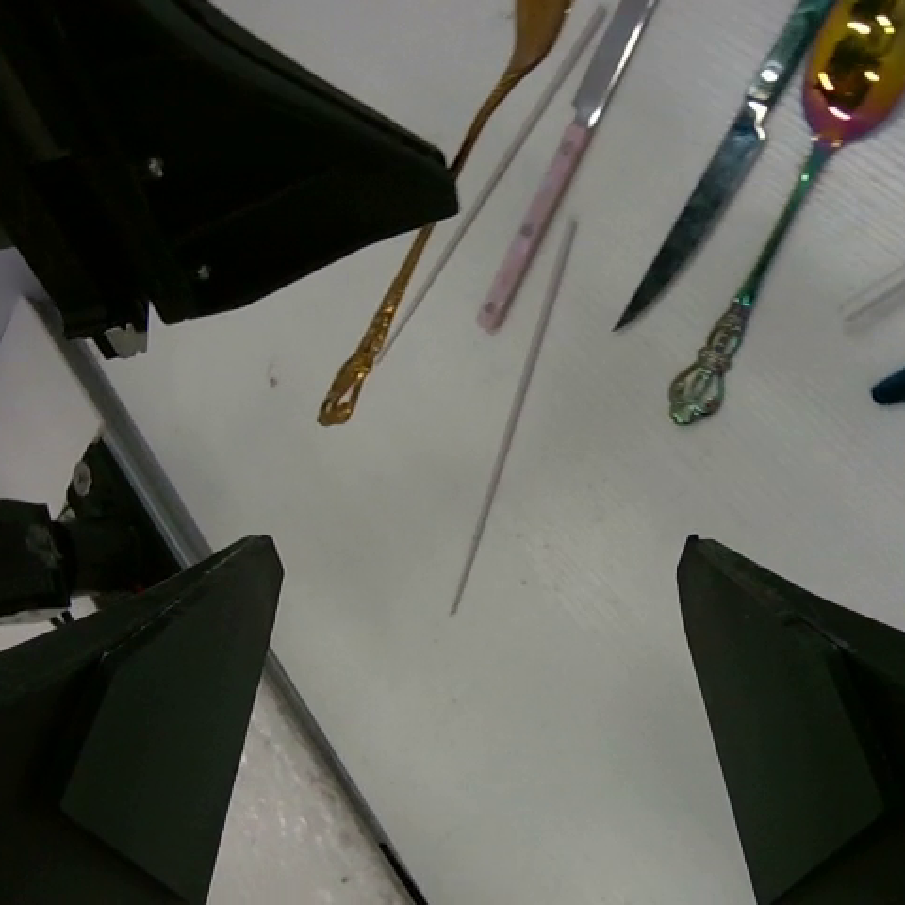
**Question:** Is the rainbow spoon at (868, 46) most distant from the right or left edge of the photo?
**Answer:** left

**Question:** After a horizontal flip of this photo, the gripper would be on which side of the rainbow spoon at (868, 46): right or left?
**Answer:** right

